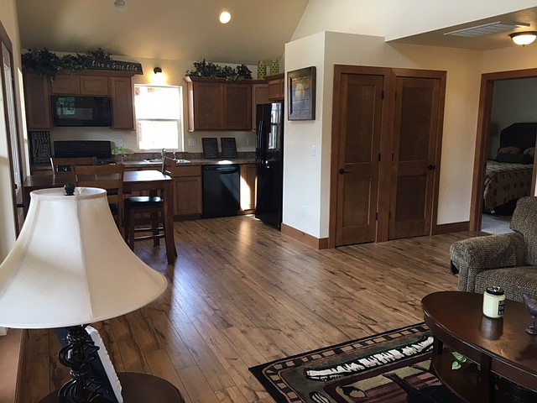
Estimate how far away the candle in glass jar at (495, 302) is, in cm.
221.7
